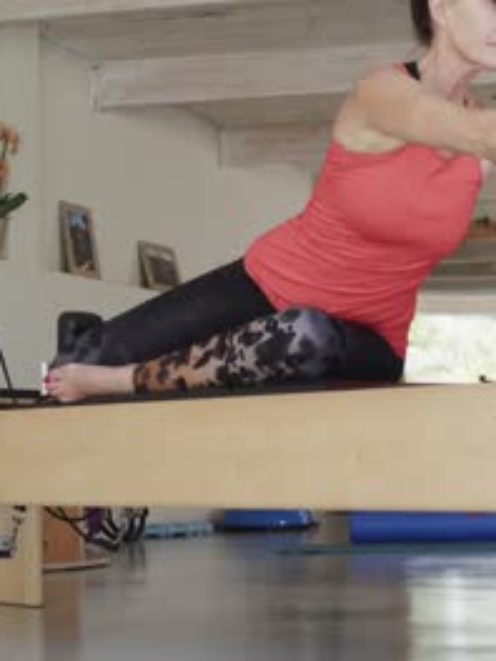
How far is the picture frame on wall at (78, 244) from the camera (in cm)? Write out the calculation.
Opposite edges: (76, 203), (79, 275)
Physical size ≈ 38.0 cm
Size in pixels = √((79 − 76)² + (275 − 203)²) = 72 px
Focal length ≈ 1400 px
Distance = focal length × physical size / size in pixels = 1400 × 38.0 / 72 = 738.9 cm
